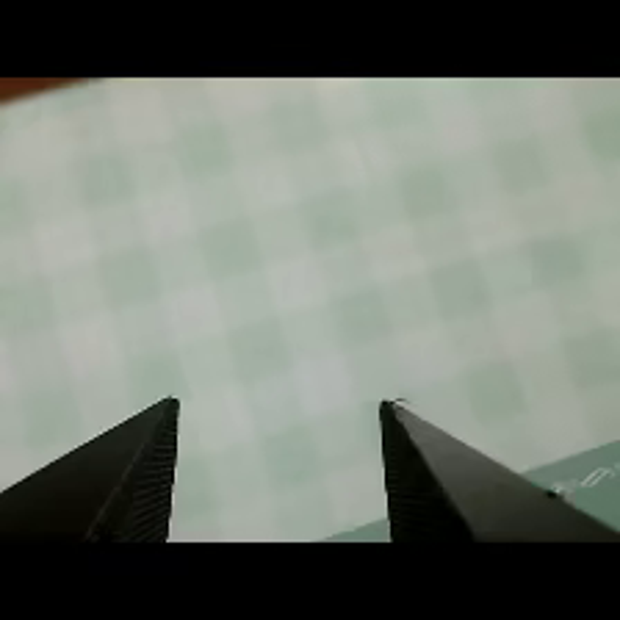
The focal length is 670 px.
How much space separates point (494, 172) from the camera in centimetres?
51.3

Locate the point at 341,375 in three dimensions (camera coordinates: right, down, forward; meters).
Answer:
(0.039, 0.040, 0.487)

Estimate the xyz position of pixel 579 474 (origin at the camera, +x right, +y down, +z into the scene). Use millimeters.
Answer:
(210, 112, 481)

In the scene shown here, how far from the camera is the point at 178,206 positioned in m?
0.50

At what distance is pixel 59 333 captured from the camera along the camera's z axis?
1.591ft

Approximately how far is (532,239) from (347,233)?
14.2 cm

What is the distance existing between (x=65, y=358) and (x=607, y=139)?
0.45 meters

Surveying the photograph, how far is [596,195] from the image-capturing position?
0.51m

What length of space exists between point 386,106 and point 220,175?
0.459ft

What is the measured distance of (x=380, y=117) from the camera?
0.52m

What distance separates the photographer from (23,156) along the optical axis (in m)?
0.50

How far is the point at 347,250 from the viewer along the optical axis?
1.645 ft

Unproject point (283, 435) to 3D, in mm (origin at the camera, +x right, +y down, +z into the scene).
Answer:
(-4, 83, 478)

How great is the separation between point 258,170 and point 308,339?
0.442 ft

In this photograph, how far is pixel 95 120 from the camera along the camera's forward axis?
506 mm

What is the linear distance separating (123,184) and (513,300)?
1.008ft

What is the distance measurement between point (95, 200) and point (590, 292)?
0.38 m

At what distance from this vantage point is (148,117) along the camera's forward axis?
1.668ft
